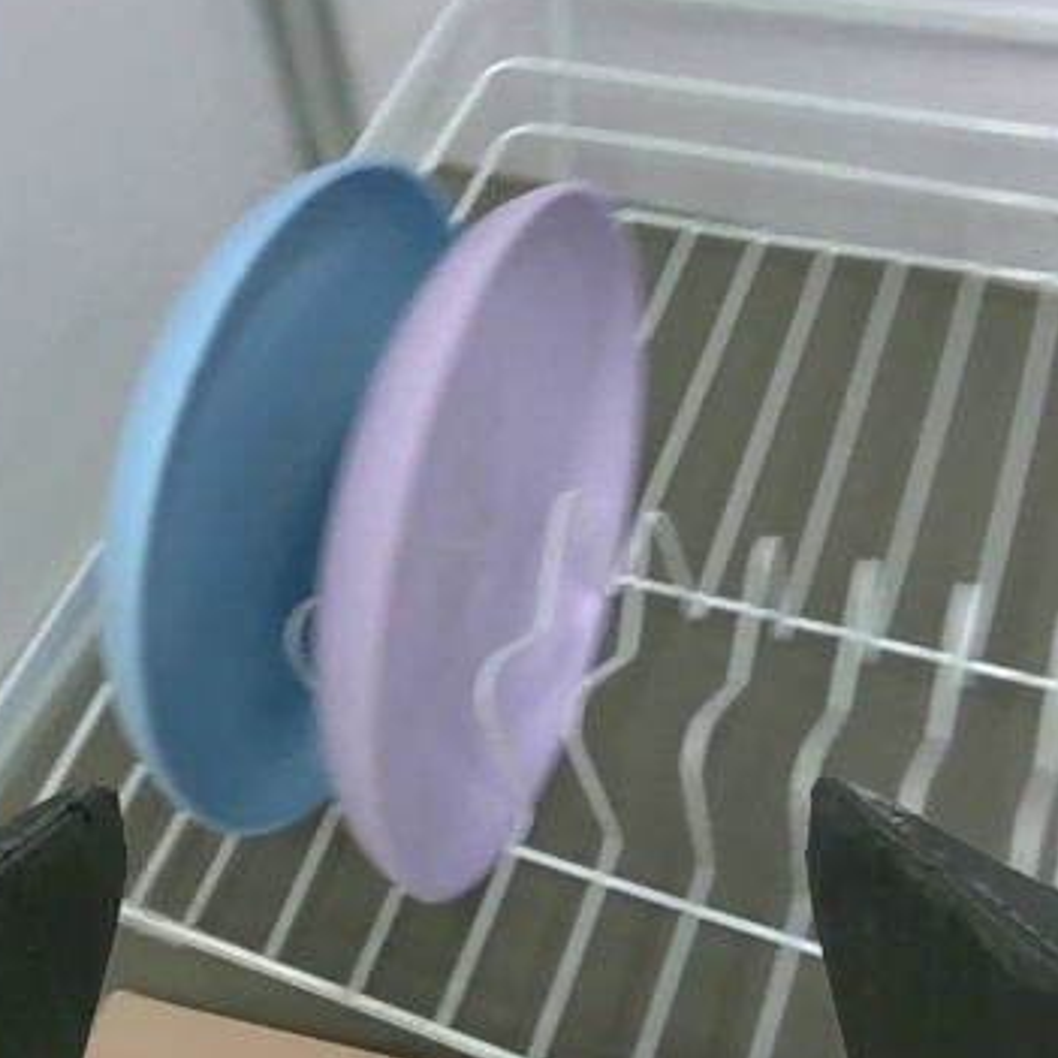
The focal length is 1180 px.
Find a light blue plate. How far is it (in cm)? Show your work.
Location: (266, 354)
Opposite edges: (182, 802), (321, 166)
Apparent size = sqrt((321 - 182)^2 + (802 - 166)^2) = 651 px
True size: about 16.7 cm
Depth = focal length * true size / apparent size = 1180 * 16.7 / 651 = 30.3 cm
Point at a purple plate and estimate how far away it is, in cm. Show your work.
Location: (486, 483)
Opposite edges: (392, 882), (558, 184)
Apparent size = sqrt((558 - 392)^2 + (882 - 184)^2) = 717 px
True size: about 17.7 cm
Depth = focal length * true size / apparent size = 1180 * 17.7 / 717 = 29.1 cm
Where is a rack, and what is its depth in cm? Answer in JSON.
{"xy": [969, 251], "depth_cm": 49.3}
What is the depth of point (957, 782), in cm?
39.0
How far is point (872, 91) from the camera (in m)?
0.46
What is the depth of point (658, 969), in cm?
37.1
